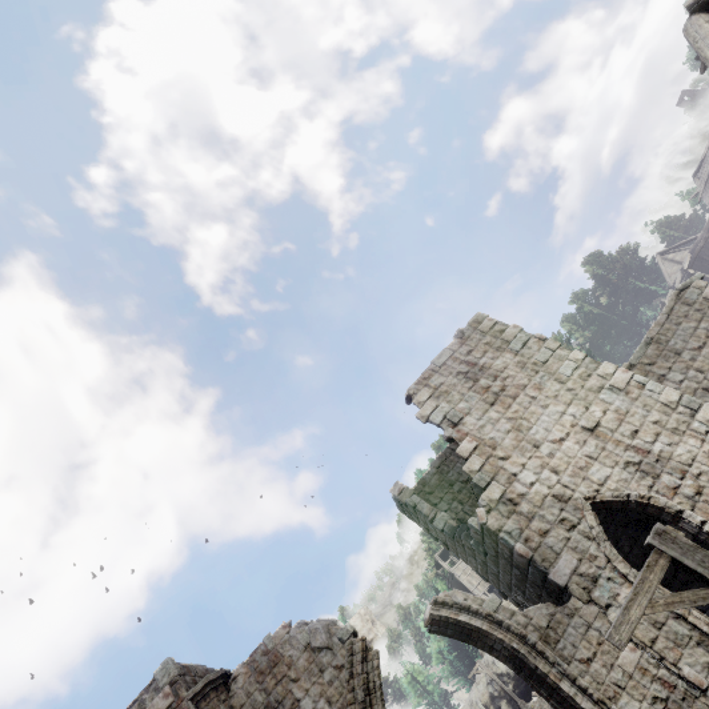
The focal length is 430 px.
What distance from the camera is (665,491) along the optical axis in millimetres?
9796

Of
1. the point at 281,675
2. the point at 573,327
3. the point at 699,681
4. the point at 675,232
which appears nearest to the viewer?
the point at 699,681

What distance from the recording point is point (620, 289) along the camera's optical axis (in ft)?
197

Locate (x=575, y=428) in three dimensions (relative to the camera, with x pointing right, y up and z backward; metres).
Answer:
(5.90, -1.96, -11.30)

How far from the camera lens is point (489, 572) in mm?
13535

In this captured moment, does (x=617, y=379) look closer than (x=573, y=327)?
Yes

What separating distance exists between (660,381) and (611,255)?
194ft

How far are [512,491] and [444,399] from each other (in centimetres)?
329

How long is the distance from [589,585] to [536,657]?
1870 millimetres

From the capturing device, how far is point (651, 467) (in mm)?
10207

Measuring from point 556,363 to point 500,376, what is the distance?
65.9 inches

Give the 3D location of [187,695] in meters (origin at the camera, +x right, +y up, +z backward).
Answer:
(-3.62, -7.42, -9.43)

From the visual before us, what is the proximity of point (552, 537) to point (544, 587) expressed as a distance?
1.51m

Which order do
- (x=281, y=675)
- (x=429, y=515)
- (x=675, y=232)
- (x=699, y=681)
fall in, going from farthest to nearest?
(x=675, y=232) → (x=429, y=515) → (x=281, y=675) → (x=699, y=681)

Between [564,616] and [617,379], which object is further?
[617,379]

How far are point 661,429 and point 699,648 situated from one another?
4691 mm

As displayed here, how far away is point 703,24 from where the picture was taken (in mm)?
7354

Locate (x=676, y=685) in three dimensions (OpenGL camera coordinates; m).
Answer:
(5.92, -6.07, -7.81)

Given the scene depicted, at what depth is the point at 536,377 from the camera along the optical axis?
12575mm

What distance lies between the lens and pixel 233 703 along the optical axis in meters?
9.47

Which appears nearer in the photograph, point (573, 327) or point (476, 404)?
point (476, 404)

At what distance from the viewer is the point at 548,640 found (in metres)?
8.72

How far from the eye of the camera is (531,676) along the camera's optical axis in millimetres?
8571
